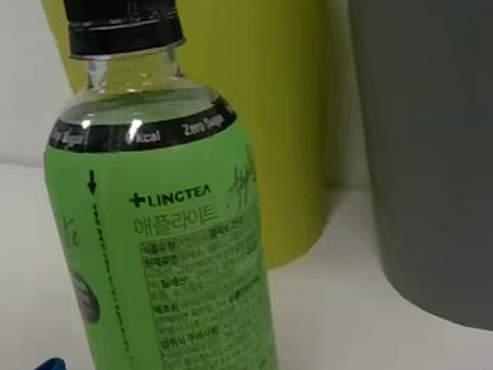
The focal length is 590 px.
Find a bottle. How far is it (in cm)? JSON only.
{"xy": [168, 272], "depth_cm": 16.4}
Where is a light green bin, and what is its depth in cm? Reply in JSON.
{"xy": [247, 66], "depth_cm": 33.3}
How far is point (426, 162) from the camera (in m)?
0.300
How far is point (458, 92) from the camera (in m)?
0.270
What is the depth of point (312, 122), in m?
0.392
